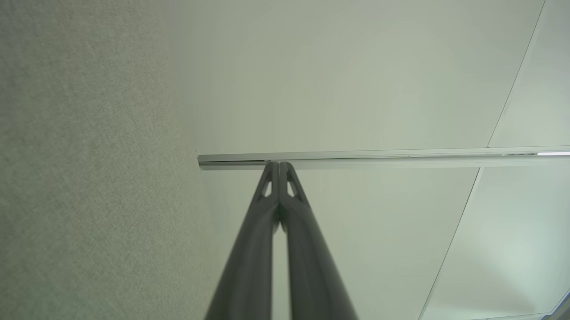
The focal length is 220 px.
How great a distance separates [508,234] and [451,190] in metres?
0.38

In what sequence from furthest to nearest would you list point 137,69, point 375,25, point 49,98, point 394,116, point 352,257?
point 352,257 > point 394,116 > point 375,25 > point 137,69 > point 49,98

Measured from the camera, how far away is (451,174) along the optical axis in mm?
809

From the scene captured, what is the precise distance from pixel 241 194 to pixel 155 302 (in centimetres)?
59.5

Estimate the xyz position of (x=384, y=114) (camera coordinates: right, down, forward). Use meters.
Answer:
(0.317, -0.120, 0.702)

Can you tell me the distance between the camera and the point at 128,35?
0.24m

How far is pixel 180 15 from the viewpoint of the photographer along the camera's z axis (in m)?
0.58

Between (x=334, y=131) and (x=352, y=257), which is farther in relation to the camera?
(x=352, y=257)

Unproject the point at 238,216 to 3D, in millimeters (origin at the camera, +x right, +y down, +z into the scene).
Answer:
(-193, 264, 881)

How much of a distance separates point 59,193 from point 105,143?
0.06m

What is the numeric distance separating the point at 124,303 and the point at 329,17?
2.277 feet

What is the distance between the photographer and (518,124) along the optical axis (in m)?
0.70

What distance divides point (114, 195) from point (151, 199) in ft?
0.20

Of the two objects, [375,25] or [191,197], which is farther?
[375,25]

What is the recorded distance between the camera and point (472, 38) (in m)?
0.60

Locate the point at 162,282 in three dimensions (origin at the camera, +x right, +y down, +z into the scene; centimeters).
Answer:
(-15.4, 16.5, 26.5)

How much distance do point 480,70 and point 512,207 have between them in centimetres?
59.3

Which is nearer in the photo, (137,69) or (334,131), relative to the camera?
(137,69)

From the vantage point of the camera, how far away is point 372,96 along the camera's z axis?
678 mm

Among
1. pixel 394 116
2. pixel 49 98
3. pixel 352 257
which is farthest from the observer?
pixel 352 257

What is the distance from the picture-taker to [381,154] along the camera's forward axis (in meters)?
0.77

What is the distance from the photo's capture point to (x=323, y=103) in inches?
27.14

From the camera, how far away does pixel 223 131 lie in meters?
0.73
